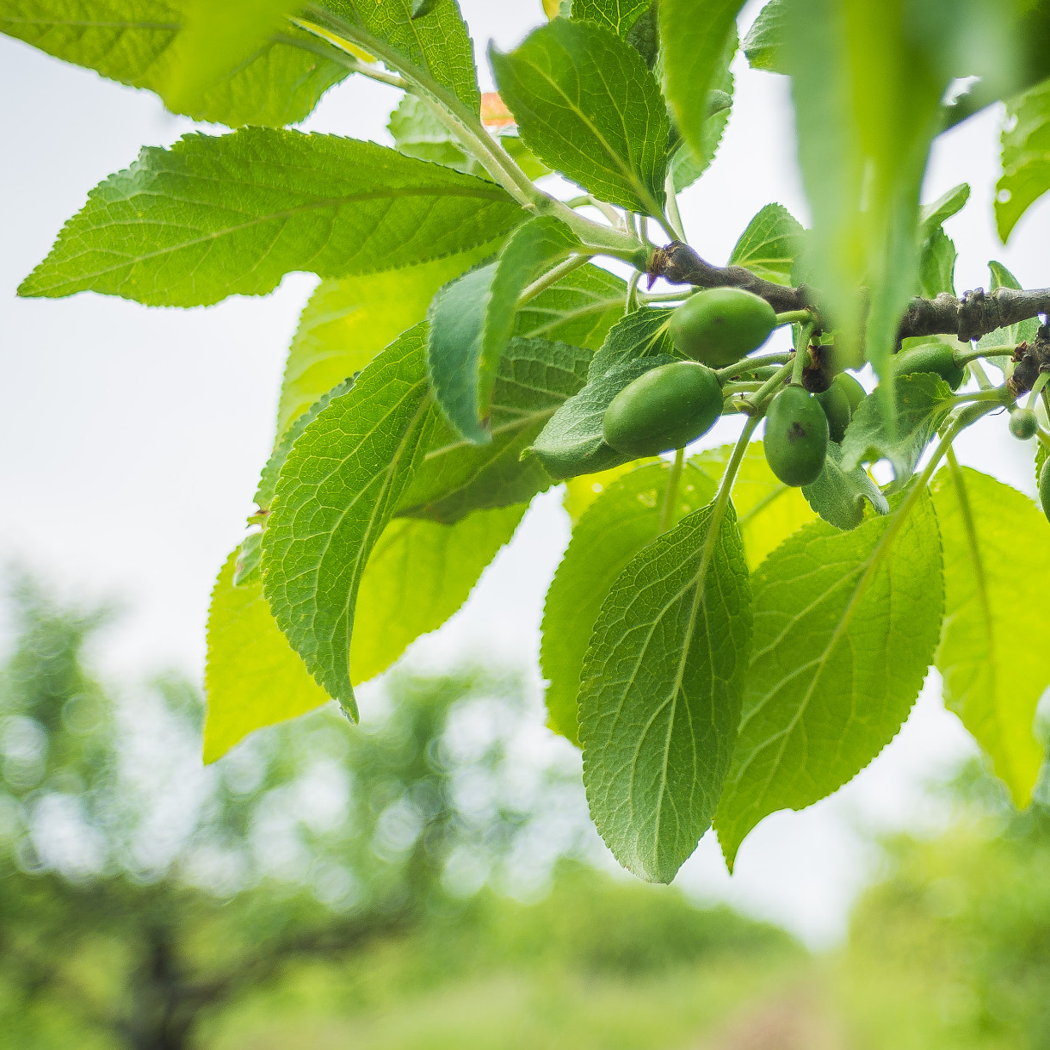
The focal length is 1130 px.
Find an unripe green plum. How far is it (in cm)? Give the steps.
Pixel: (664, 409)
Opposite edges: (606, 439), (720, 380)
Apparent size = sqrt((720 - 606)^2 + (439 - 380)^2) = 128 px
Physical size ≈ 2.1 cm
Depth = focal length * physical size / apparent size = 1130 * 2.1 / 128 = 18.5 cm
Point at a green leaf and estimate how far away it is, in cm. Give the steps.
Pixel: (264, 217)
Opposite edges: (24, 280), (518, 206)
Apparent size = sqrt((518 - 24)^2 + (280 - 206)^2) = 500 px
Physical size ≈ 9.5 cm
Depth = focal length * physical size / apparent size = 1130 * 9.5 / 500 = 21.5 cm
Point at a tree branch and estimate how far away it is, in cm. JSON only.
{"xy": [994, 301], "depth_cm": 20.7}
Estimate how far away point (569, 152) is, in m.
0.20
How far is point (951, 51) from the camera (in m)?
0.10
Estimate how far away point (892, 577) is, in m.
0.25
